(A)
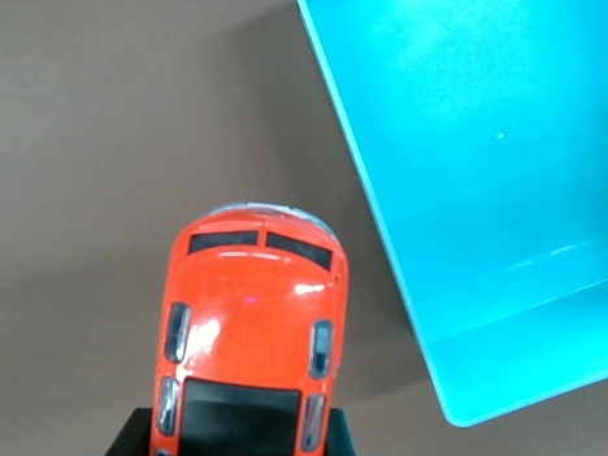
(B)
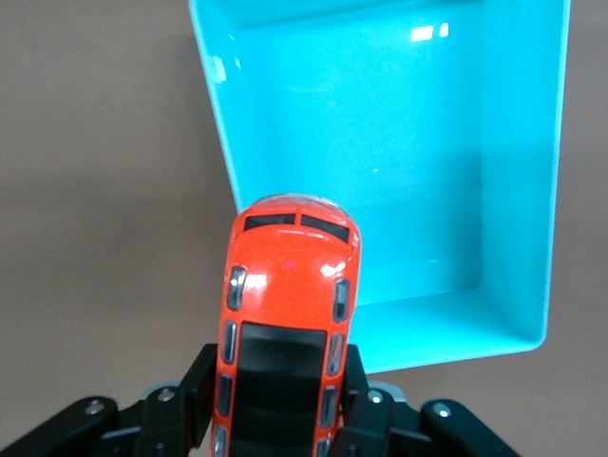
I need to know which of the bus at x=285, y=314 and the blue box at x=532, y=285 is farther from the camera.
blue box

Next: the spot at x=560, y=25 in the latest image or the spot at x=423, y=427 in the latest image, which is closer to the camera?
spot at x=423, y=427 in the latest image

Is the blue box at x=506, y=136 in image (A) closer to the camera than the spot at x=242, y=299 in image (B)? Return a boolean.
false

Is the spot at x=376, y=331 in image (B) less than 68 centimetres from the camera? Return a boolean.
true

